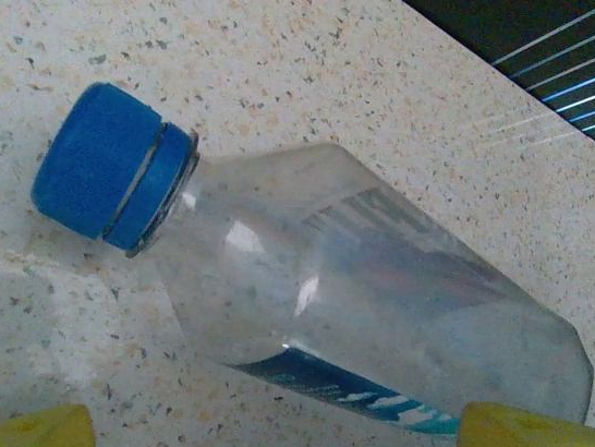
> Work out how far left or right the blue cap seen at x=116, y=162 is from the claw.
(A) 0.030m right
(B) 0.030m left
B
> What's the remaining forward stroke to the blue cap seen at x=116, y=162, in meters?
0.011m
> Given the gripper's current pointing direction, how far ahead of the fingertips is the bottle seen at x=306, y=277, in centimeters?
0.9cm
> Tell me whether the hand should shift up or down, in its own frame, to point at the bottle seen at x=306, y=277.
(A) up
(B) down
A
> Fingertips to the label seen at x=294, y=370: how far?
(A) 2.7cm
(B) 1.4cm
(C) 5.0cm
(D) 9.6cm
B
